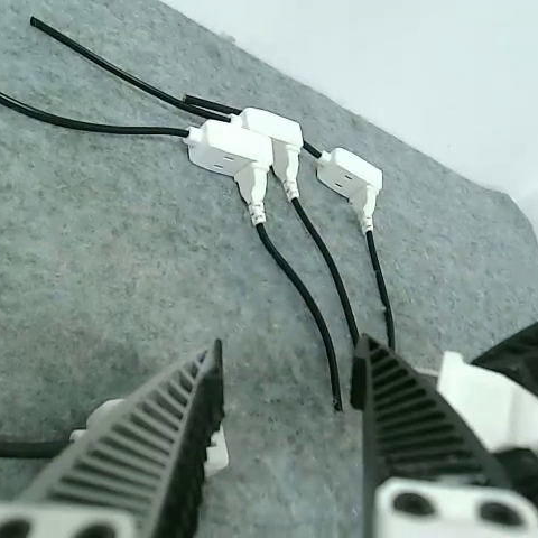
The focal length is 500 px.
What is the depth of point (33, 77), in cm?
27.8
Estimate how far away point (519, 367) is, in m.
0.12
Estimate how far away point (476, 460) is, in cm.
8.6
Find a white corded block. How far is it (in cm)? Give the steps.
Pixel: (345, 173)
Edge pixels: (342, 195), (376, 167)
Size in the image = √((376 - 342)² + (195 - 167)²) = 44 px
Real size ≈ 3.6 cm
Depth = focal length · real size / size in the image = 500 · 3.6 / 44 = 40.9 cm
